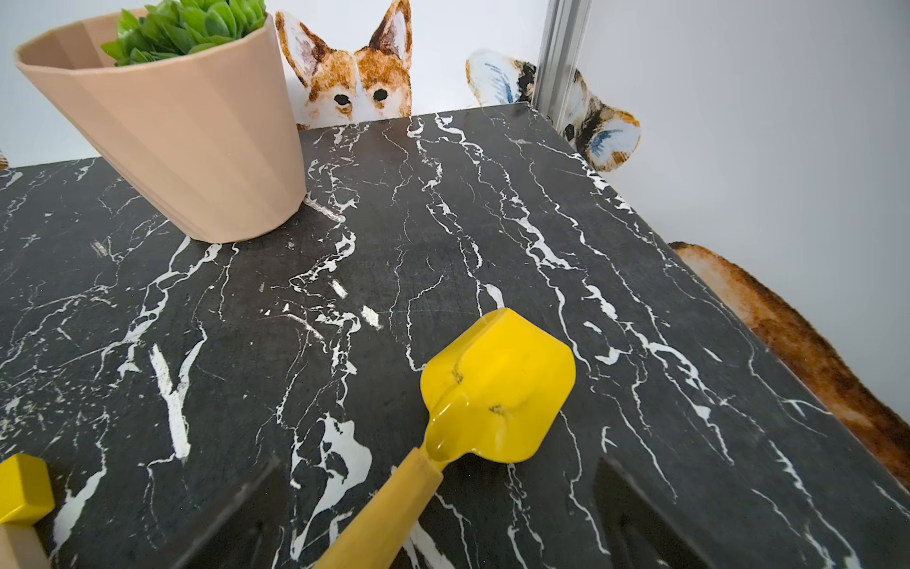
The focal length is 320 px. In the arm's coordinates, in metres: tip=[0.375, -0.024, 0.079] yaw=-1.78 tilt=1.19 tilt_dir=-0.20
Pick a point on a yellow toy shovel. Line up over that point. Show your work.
Yellow toy shovel: pixel (497, 384)
Where the gripper would land: (446, 513)
Error right in the picture ~ 0.026 m
Error up in the picture ~ 0.045 m
Picture right, in the arm's axes = (cos(yaw), sin(yaw)) = (cos(-1.78), sin(-1.78)) = (-0.208, -0.978)
Picture up, in the arm's axes = (-sin(yaw), cos(yaw)) = (0.978, -0.208)
Move = error right * picture right + error up * picture up = 0.026 * (-0.208, -0.978) + 0.045 * (0.978, -0.208) = (0.039, -0.035) m
Target = tip + move = (0.375, -0.024) + (0.039, -0.035) = (0.414, -0.059) m
Distance to move = sqrt(0.039**2 + (-0.035)**2) = 0.052 m
Already lined up (within 0.02 m)? 0.052 >= 0.02, so no
